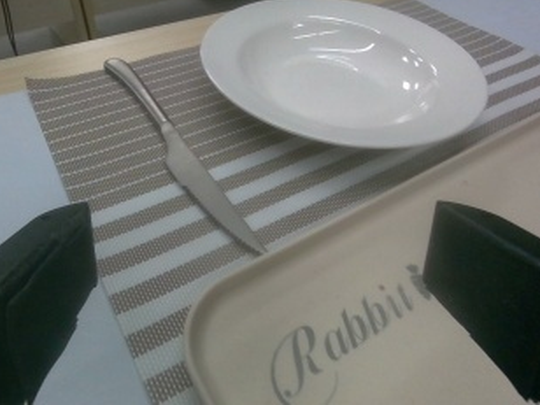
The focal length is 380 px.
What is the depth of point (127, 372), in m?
0.167
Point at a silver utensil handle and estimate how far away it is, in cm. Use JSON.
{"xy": [118, 67], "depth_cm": 31.6}
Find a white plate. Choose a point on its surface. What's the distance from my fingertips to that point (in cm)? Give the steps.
Where the fingertips would meet: at (255, 220), depth ~ 11.4 cm
White plate: at (353, 76), depth ~ 32.2 cm
Ahead = object depth - fingertip depth = 32.2 - 11.4 = 20.8 cm
Right of the fingertips ~ 10.1 cm
Down from the fingertips ~ -10.8 cm
Distance = sqrt(ahead**2 + right**2 + down**2) = sqrt(20.8**2 + 10.1**2 + (-10.8)**2) = 25.5 cm
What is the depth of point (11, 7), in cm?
110.4
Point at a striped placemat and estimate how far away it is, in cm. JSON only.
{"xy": [293, 181], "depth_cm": 24.6}
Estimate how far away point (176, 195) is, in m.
0.234
